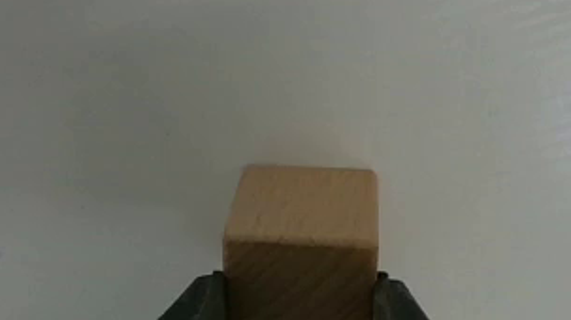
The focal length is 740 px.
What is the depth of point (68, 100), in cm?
15.7
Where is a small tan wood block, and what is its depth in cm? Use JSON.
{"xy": [302, 230], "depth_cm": 14.0}
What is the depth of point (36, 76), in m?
0.154
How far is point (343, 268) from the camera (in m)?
0.141
